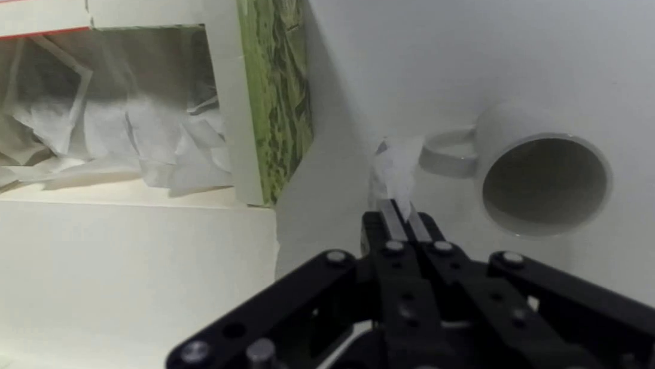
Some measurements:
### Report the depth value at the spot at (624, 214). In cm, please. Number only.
36.5

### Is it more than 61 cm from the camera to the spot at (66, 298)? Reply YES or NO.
NO

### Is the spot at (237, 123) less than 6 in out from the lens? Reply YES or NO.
NO

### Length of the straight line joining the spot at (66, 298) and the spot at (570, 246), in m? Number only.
0.419

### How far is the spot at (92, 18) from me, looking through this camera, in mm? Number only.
232

